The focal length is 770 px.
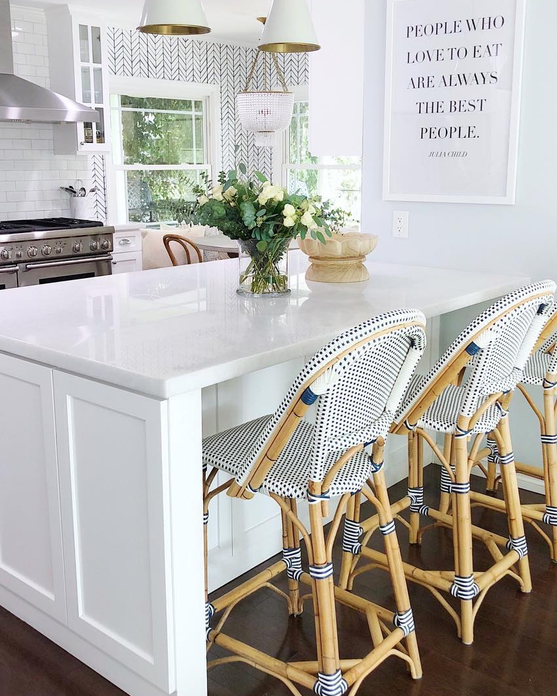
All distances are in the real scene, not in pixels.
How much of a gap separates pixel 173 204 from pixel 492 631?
578 centimetres

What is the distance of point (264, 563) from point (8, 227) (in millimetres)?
3719

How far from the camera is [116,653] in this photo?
1.97m

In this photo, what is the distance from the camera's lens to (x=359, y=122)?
3.60m

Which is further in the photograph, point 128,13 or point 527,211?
point 128,13

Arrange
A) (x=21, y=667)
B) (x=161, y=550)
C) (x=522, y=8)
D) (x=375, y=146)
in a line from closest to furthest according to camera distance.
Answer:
(x=161, y=550) < (x=21, y=667) < (x=522, y=8) < (x=375, y=146)

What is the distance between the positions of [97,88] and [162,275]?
3.55 meters

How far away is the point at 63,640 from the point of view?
85.8 inches

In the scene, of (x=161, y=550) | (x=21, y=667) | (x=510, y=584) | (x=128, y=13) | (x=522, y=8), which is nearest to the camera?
(x=161, y=550)

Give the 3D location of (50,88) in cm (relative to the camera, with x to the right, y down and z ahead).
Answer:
(-178, -203, 605)

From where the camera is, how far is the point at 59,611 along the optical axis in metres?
2.13

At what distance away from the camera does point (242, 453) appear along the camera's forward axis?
196cm

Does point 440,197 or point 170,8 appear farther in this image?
point 440,197

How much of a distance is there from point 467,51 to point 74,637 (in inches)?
103

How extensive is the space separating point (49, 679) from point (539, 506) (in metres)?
1.76

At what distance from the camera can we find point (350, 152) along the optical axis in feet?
12.0

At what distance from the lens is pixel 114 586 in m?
1.94

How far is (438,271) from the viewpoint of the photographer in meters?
3.28

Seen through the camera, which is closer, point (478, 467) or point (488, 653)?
point (488, 653)

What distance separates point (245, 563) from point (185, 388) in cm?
106

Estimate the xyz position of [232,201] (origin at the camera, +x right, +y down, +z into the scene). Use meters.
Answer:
(-0.15, -0.49, 2.56)

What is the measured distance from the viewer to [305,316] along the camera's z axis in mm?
2372

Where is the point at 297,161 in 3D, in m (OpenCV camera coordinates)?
(0.19, -1.89, 7.80)
